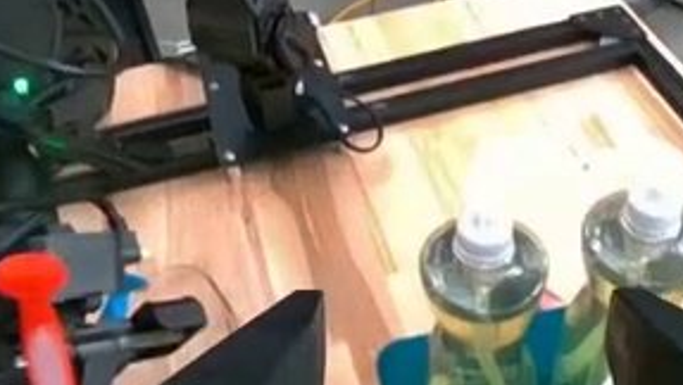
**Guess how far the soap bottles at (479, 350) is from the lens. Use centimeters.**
Maybe 38.2 centimeters.

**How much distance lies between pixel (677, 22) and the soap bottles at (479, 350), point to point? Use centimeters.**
212.8 centimeters

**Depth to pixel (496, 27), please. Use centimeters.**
Around 82.8 centimeters.

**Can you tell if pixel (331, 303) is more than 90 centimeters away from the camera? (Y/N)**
N

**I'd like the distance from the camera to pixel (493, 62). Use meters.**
Its depth is about 0.787 meters.

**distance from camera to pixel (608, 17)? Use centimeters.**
Maybe 79.5 centimeters.

